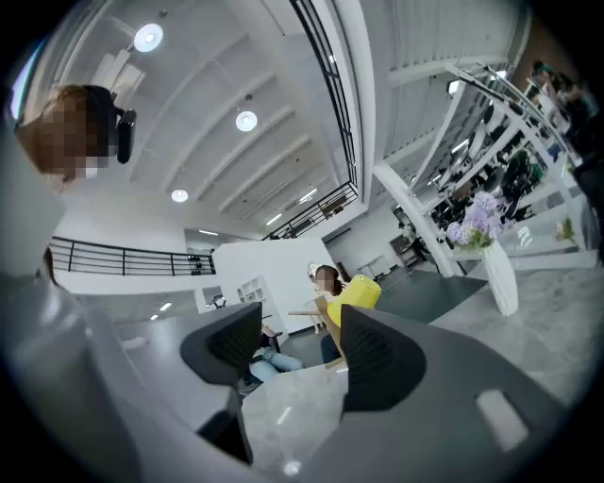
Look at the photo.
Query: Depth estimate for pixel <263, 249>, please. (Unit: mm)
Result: 4125mm
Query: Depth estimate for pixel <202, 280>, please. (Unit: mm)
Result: 4168mm
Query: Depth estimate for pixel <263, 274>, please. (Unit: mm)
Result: 3940mm
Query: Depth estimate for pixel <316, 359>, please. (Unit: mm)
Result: 1719mm
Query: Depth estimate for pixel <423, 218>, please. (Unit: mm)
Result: 1907mm
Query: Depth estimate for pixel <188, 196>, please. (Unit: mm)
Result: 5231mm
